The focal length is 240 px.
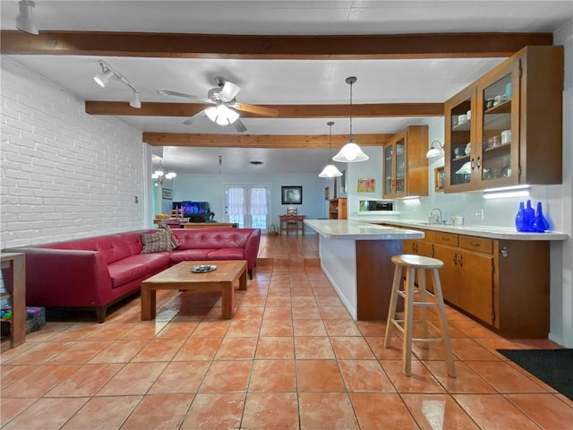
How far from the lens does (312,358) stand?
5.61 ft

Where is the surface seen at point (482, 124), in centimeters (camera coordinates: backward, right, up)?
(-236, 189, 88)

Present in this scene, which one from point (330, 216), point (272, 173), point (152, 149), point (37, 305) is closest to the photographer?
point (37, 305)

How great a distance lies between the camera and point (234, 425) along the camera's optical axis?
3.92 feet

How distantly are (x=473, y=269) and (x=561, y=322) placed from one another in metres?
0.65

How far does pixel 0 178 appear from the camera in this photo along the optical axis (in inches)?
87.4

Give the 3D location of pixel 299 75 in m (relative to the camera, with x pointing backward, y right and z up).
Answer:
(-2.54, 0.13, 1.44)

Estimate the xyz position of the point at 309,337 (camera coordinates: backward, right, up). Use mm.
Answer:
(-2004, 187, -1002)

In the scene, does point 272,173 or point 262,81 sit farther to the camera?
point 272,173

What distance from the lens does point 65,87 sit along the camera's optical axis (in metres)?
2.83

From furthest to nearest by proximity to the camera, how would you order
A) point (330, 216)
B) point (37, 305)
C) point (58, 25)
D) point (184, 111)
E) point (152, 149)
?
point (330, 216) > point (152, 149) > point (184, 111) > point (37, 305) > point (58, 25)

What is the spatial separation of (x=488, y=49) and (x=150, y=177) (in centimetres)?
518

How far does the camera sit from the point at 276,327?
2.18 m

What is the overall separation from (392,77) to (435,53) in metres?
0.64

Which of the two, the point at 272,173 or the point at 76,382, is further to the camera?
the point at 272,173

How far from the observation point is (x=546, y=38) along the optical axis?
1.96 m

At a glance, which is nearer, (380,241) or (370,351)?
(370,351)

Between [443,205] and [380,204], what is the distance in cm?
163

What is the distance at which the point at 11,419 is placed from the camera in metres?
1.25

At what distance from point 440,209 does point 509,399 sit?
2.68 metres

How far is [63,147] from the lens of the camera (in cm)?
288

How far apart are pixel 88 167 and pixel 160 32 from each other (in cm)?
226

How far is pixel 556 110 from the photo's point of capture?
1.86 m
